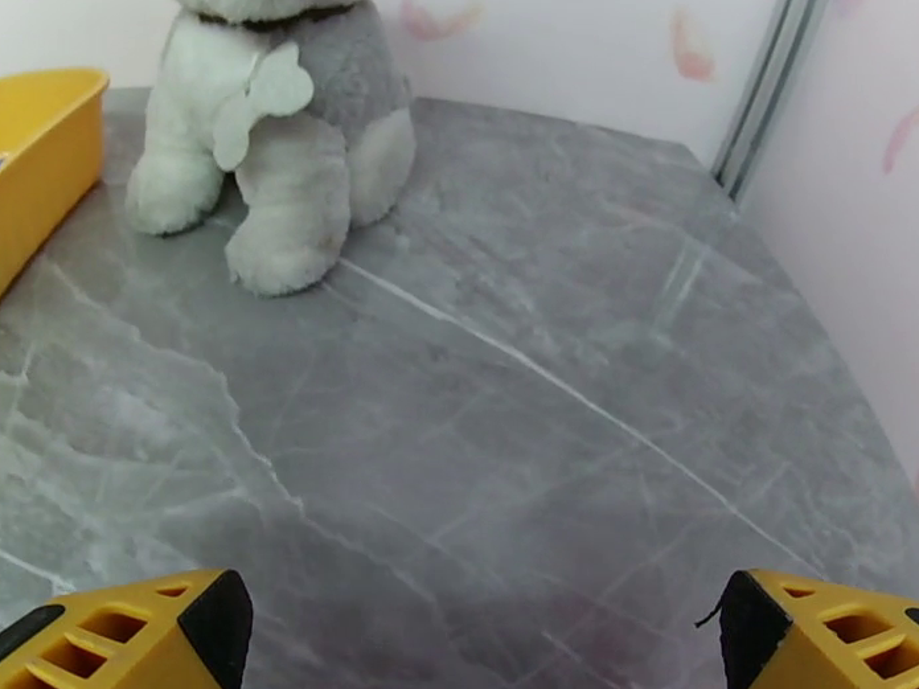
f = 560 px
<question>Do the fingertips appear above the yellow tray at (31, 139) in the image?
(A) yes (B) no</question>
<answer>(B)</answer>
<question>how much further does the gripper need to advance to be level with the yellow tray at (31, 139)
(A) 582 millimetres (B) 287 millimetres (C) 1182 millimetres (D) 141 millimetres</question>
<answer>(D)</answer>
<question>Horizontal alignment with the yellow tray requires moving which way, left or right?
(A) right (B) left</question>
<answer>(B)</answer>
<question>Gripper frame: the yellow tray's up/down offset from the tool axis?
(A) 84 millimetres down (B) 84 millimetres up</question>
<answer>(B)</answer>
